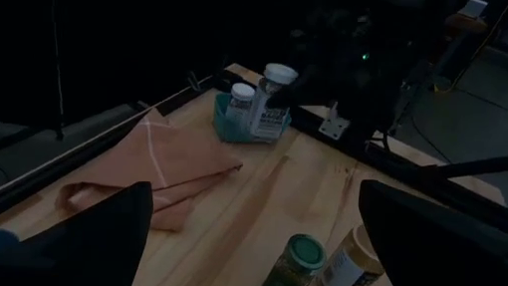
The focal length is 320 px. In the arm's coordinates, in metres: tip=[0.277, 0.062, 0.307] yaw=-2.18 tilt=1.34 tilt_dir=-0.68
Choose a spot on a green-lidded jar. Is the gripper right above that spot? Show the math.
Green-lidded jar: pixel (300, 262)
Spot straight below the gripper: below the picture
Offset right in the picture: about 0.125 m
Offset up in the picture: about 0.134 m
Picture right, in the arm's axes = (cos(yaw), sin(yaw)) = (cos(-2.18), sin(-2.18)) = (-0.572, -0.820)
Picture up, in the arm's axes = (-sin(yaw), cos(yaw)) = (0.820, -0.572)
Move = offset right * picture right + offset up * picture up = 0.125 * (-0.572, -0.820) + 0.134 * (0.820, -0.572) = (0.038, -0.179) m
New position = tip + move = (0.277, 0.062) + (0.038, -0.179) = (0.315, -0.117) m
Length of the move = sqrt(0.038^2 + (-0.179)^2) = 0.183 m
Lined up (within 0.02 m)? 0.183 >= 0.02, so no
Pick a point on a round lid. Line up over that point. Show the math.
Round lid: pixel (280, 73)
Spot straight below the gripper: below the picture
Offset right in the picture: about 0.079 m
Offset up in the picture: about 0.322 m
Picture right, in the arm's axes = (cos(yaw), sin(yaw)) = (cos(-2.18), sin(-2.18)) = (-0.572, -0.820)
Picture up, in the arm's axes = (-sin(yaw), cos(yaw)) = (0.820, -0.572)
Move = offset right * picture right + offset up * picture up = 0.079 * (-0.572, -0.820) + 0.322 * (0.820, -0.572) = (0.219, -0.249) m
New position = tip + move = (0.277, 0.062) + (0.219, -0.249) = (0.496, -0.187) m
Length of the move = sqrt(0.219^2 + (-0.249)^2) = 0.332 m
Lined up to begin with (within 0.02 m)? 0.332 >= 0.02, so no
